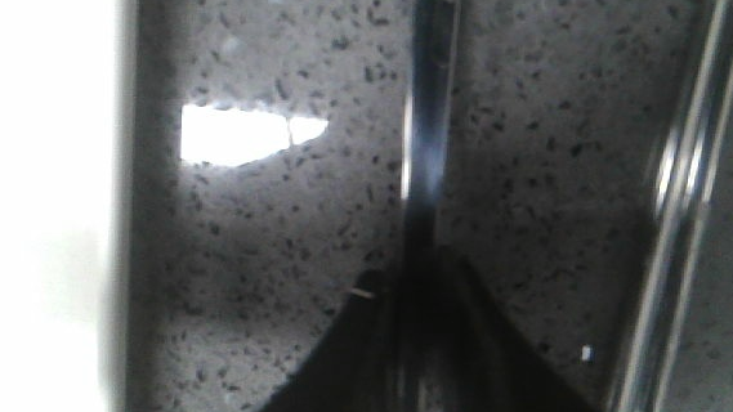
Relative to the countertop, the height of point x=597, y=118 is 0 mm.
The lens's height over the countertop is 113 mm.
